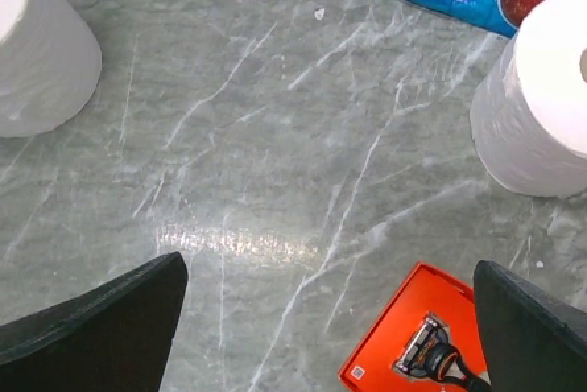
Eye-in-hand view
For someone standing in front of the camera and facing it, is the bare white roll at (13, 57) to their left or right? Answer in JSON. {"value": "right"}
Which vertical edge of the frame is not the closest one to the bare white roll, left or right? Answer in JSON. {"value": "right"}
